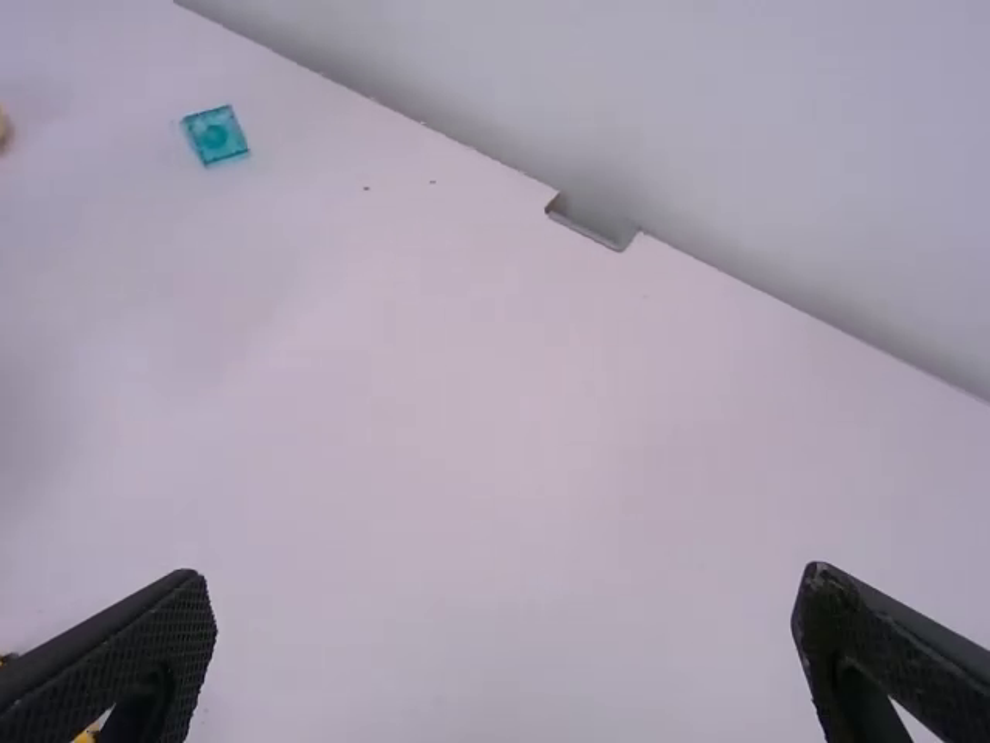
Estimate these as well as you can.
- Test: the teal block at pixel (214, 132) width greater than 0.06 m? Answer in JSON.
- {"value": false}
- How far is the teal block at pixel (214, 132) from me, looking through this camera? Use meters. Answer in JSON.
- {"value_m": 0.417}
